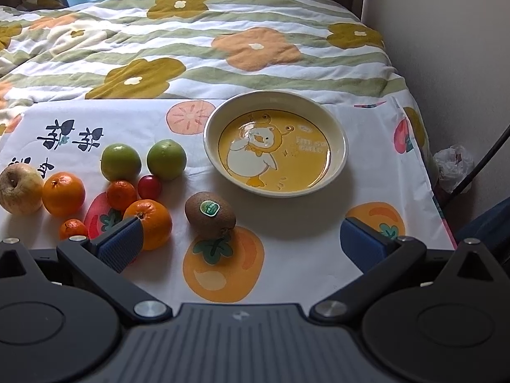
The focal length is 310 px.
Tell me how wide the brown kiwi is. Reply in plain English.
To grasp the brown kiwi, the gripper must open about 58 mm.
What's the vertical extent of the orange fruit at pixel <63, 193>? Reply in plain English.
The orange fruit at pixel <63, 193> rises 48 mm from the table.
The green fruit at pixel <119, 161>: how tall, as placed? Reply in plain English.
In this pose, the height of the green fruit at pixel <119, 161> is 49 mm.
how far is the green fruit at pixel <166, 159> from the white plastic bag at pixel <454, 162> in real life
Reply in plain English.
The white plastic bag at pixel <454, 162> and the green fruit at pixel <166, 159> sit about 830 mm from each other.
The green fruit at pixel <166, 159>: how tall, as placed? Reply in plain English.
The green fruit at pixel <166, 159> rises 44 mm from the table.
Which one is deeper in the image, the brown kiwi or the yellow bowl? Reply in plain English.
In this photo, of the yellow bowl and the brown kiwi, the more distant one is the yellow bowl.
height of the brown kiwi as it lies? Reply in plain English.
In this pose, the height of the brown kiwi is 37 mm.
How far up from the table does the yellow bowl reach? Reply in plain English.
The yellow bowl stands 27 mm high.
